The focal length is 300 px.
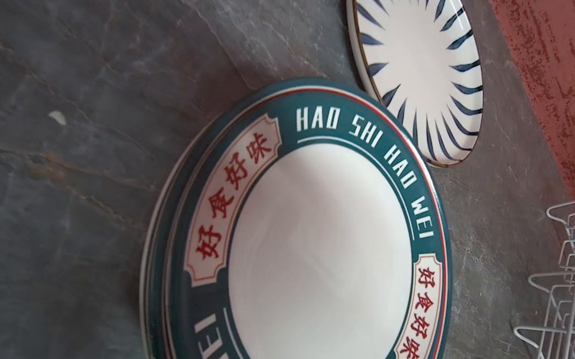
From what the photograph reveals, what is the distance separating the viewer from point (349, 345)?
168 millimetres

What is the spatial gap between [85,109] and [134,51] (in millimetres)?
35

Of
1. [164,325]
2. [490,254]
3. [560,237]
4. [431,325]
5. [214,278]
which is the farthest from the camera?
[560,237]

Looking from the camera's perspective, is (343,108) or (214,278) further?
(343,108)

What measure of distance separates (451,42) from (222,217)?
0.314 meters

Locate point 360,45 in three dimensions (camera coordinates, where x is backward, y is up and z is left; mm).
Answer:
(-213, 87, -52)

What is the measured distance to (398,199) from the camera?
0.665 feet

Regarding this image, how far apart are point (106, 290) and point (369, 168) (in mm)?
151

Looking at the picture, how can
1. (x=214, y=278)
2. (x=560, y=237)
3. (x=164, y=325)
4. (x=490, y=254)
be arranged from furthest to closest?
(x=560, y=237) → (x=490, y=254) → (x=214, y=278) → (x=164, y=325)

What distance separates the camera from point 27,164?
129 mm

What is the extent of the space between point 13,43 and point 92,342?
11.3 cm

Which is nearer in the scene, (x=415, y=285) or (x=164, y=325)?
(x=164, y=325)

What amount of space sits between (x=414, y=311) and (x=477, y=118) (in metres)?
0.222

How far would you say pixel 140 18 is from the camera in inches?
6.34

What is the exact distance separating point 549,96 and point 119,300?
2.090 ft

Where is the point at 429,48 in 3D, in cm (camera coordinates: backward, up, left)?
(-29.2, 12.0, -14.1)

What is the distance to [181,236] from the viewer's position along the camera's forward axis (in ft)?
0.390

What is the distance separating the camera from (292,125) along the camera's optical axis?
0.526ft

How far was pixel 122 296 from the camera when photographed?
5.33 inches

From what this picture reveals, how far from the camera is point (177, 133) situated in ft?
0.524

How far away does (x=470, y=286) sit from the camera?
0.285m

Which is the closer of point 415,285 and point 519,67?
point 415,285

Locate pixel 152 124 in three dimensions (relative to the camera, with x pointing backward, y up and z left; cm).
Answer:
(-15.4, 2.3, 6.2)
